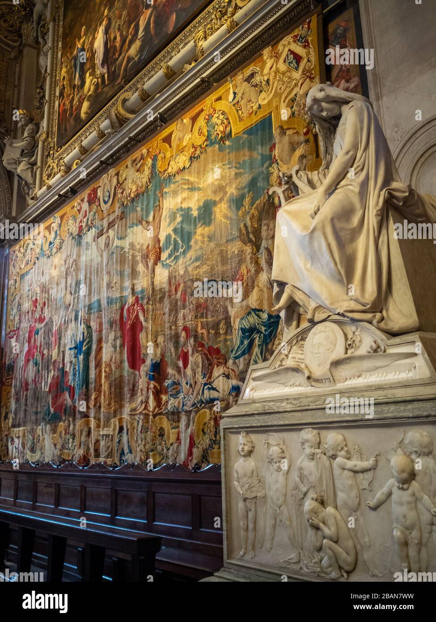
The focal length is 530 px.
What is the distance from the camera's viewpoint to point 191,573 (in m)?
5.78

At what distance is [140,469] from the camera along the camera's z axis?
23.4 feet

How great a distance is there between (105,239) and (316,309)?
592cm

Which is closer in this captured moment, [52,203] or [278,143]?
[278,143]

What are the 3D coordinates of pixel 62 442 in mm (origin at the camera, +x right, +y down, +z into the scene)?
(-2680, 2268, 9164)

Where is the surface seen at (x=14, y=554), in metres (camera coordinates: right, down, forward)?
(-3.41, 4.07, 8.91)

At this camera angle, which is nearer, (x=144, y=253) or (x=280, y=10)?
(x=280, y=10)

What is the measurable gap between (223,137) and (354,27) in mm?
1997

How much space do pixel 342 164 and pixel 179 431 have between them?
400cm

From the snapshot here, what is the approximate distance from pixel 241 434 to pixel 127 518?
4.00 metres

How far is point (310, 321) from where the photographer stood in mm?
3871

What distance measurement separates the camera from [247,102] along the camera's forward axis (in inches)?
263

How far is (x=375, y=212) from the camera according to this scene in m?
3.66

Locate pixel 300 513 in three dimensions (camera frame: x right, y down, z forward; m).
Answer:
(0.53, 1.30, 3.42)

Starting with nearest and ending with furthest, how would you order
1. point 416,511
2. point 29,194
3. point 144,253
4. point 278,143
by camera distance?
point 416,511 → point 278,143 → point 144,253 → point 29,194

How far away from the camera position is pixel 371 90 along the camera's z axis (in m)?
5.28

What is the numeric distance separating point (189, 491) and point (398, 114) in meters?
4.62

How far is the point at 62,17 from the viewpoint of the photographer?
12.4 m

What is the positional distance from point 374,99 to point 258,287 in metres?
2.25

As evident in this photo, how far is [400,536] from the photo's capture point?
2.84 meters

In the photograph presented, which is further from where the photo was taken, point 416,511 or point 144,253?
point 144,253

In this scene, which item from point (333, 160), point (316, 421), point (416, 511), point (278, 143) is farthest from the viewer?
point (278, 143)

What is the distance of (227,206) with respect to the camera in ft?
21.7
